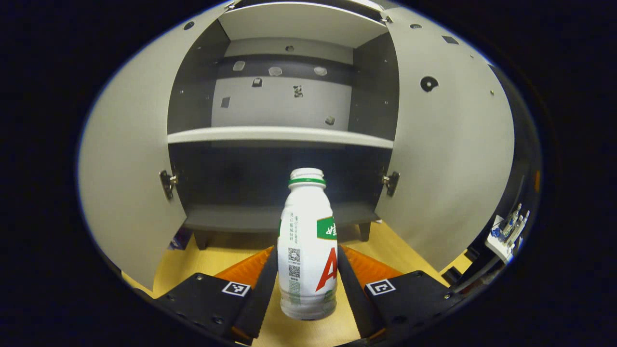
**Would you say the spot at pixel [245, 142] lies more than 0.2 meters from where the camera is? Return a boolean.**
true

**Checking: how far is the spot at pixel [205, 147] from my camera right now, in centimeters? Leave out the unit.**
38.9

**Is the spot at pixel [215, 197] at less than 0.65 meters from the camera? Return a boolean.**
true

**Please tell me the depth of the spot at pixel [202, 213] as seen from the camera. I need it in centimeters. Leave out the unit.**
27.3

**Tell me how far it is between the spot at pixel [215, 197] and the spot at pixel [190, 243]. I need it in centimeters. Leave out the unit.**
19.2

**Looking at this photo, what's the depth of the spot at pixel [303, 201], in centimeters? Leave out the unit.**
13.3

